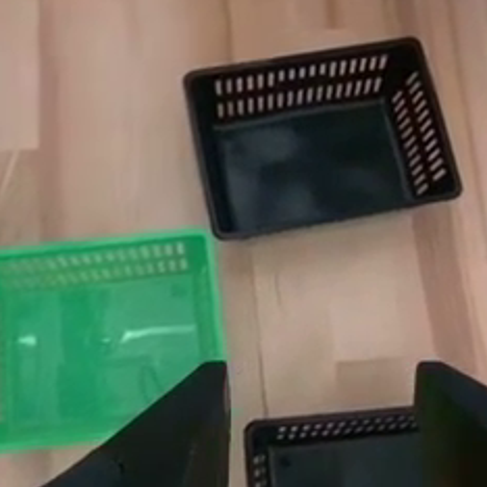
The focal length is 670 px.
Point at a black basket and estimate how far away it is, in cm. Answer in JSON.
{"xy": [321, 134], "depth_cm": 47.4}
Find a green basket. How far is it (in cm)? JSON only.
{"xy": [86, 319], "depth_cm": 43.2}
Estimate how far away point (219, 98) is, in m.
0.442
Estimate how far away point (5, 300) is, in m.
0.427
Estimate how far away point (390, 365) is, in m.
0.437
